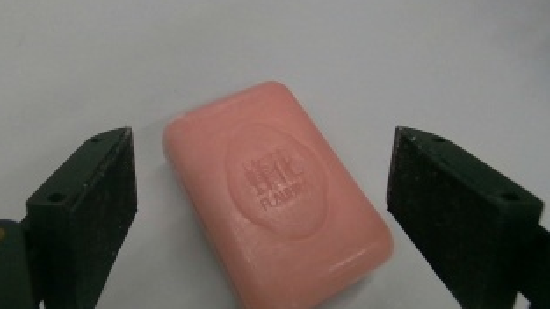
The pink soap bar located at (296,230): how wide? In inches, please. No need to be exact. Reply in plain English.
I'd put it at 2 inches.
